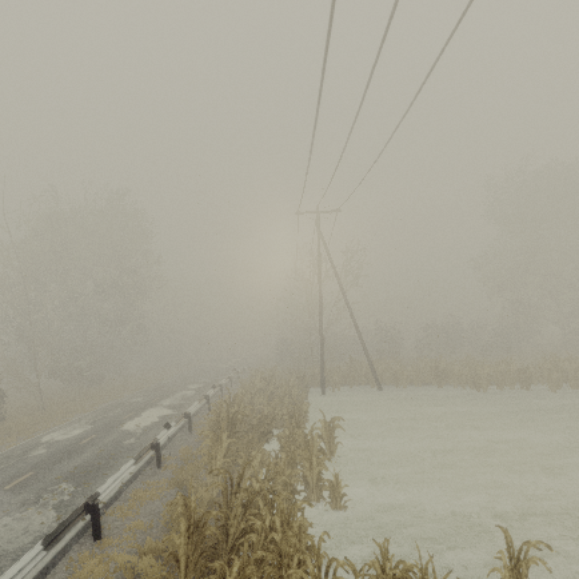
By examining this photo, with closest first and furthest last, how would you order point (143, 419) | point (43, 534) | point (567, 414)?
point (43, 534) < point (567, 414) < point (143, 419)

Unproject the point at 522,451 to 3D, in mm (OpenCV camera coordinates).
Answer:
(8156, 5829, 15275)

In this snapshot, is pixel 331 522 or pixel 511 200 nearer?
pixel 331 522

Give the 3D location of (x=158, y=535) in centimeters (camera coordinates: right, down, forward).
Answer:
(-306, 574, 919)

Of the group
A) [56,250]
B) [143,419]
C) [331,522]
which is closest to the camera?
[331,522]

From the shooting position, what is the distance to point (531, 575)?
805 cm

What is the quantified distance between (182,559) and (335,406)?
1922 centimetres

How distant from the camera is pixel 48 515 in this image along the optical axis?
10.1 meters

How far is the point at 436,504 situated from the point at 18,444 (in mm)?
18018

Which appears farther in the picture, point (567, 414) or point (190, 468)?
point (567, 414)

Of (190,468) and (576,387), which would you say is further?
(576,387)

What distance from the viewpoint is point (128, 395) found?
32.2 metres

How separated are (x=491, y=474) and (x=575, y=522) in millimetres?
3354

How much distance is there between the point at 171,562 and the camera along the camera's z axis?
315 inches

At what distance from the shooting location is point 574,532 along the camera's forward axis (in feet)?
31.5

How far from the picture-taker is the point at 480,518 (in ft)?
34.5

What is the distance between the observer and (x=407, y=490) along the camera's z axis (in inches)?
493

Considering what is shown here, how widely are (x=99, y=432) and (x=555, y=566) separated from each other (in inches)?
704

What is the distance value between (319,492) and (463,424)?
1067 cm

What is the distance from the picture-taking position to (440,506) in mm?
11320
